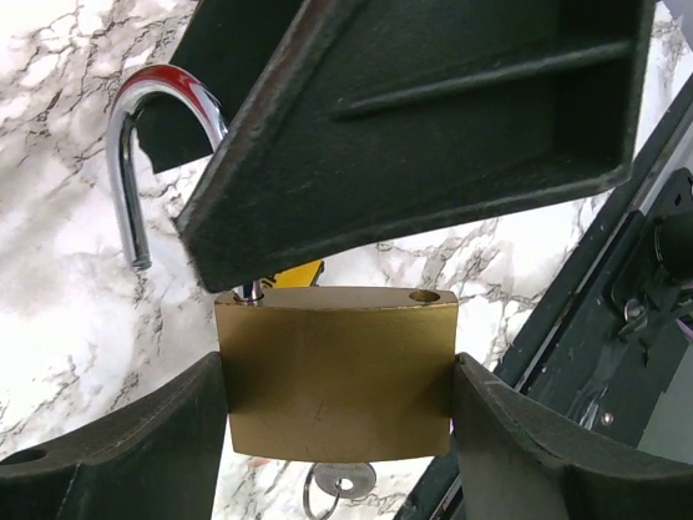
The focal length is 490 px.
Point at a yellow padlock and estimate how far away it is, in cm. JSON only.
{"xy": [338, 372], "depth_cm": 13.3}
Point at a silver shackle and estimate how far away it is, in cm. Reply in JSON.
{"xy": [161, 79], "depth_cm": 12.6}
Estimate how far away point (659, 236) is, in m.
0.449
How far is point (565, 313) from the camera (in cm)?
40.5
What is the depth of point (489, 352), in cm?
35.7
